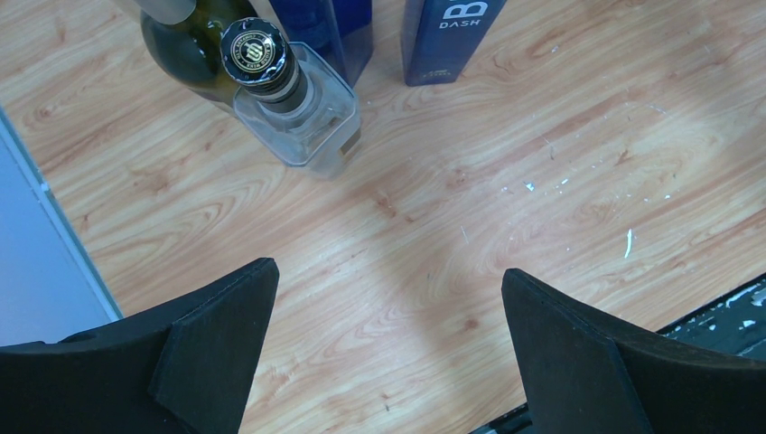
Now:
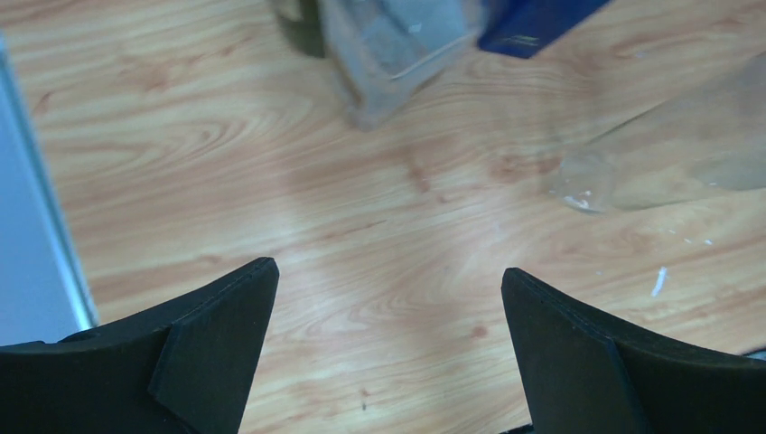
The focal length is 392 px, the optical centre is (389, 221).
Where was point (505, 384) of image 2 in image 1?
[506, 365]
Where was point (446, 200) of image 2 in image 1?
[414, 219]
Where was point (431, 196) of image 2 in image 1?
[400, 219]
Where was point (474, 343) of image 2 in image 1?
[469, 334]
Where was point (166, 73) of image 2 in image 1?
[167, 175]
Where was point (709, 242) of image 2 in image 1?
[668, 196]
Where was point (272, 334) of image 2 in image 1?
[297, 362]
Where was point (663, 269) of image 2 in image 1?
[630, 231]
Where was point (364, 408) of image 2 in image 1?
[388, 409]
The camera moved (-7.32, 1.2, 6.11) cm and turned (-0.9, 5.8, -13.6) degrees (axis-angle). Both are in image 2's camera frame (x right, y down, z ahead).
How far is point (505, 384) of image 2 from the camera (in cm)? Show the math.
In image 1: (506, 365)
Lens distortion: small
Without the rotation = (506, 365) rotated by (0.9, -5.8, 13.6) degrees = (429, 374)
Disparity in x = 429 − 505 = -76 px
Pixels from centre = 429 − 389 = 40 px
Depth = (focal length × move right − pixels from centre × move ahead) ÷ disparity = (392 × (-7.32) − 40 × 6.11) ÷ (-76) = (-2869.44 − 244.4) ÷ (-76) = -3113.84 ÷ (-76) = 41.0 cm
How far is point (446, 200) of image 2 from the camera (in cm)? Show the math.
In image 1: (414, 219)
Lens distortion: small
Without the rotation = (414, 219) rotated by (0.9, -5.8, 13.6) degrees = (375, 214)
Disparity in x = 375 − 446 = -71 px
Pixels from centre = 375 − 389 = -14 px
Depth = (focal length × move right − pixels from centre × move ahead) ÷ disparity = (392 × (-7.32) − (-14) × 6.11) ÷ (-71) = (-2869.44 − (-85.54)) ÷ (-71) = -2783.9 ÷ (-71) = 39.2 cm
